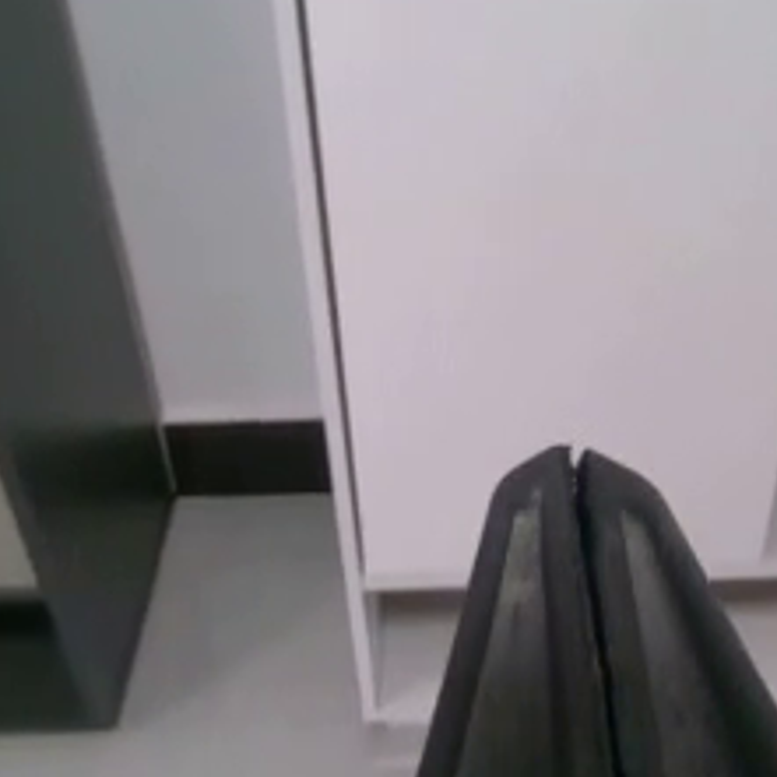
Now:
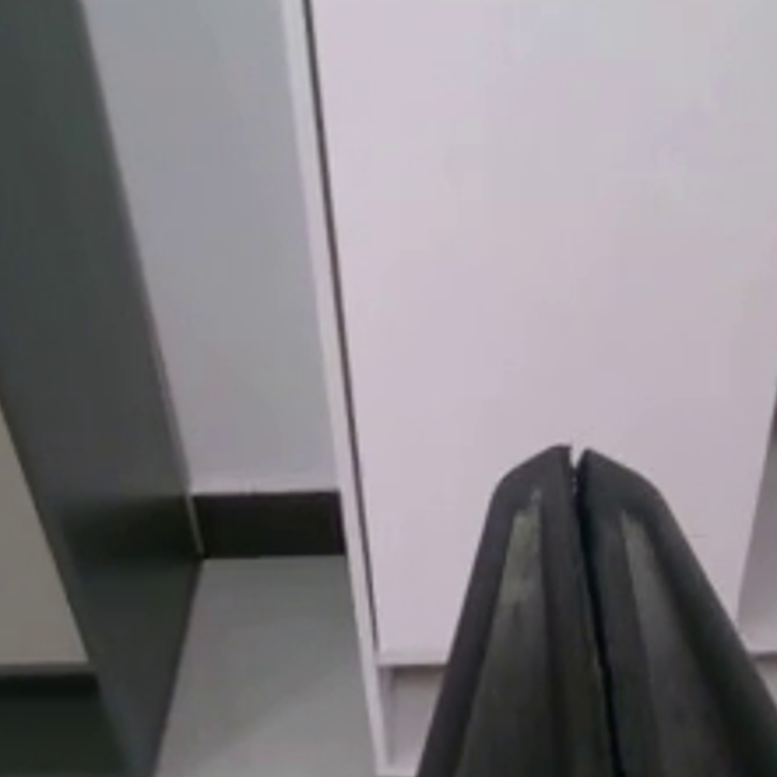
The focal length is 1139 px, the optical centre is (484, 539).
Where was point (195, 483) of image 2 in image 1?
[167, 411]
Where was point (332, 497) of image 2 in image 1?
[318, 430]
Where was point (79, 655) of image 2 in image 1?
[27, 580]
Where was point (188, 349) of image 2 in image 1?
[155, 258]
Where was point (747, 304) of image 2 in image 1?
out of view
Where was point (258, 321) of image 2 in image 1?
[233, 225]
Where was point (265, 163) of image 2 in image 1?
[238, 39]
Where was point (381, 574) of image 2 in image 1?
[368, 486]
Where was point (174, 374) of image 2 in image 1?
[140, 286]
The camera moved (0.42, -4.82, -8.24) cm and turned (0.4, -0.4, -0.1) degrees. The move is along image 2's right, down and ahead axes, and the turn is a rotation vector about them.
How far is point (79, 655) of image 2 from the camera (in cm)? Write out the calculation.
Same point in image 1: (27, 580)
Lens distortion: small
Corrected for the turn = (27, 580) rotated by (-0.4, 0.4, 0.1) degrees = (36, 587)
Parallax in y = 587 - 655 = -68 px
Pixels from centre = 587 - 539 = 48 px
Depth = (focal length * move down - pixels from centre * move ahead) / parallax = (1139 * (-4.82) - 48 * (-8.24)) / (-68) = (-5489.98 - (-395.52)) / (-68) = -5094.46 / (-68) = 74.9 cm
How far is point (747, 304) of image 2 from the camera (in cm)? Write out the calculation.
Same point in image 1: out of view, so can't triangulate
Depth by eye ~ 59.0 cm
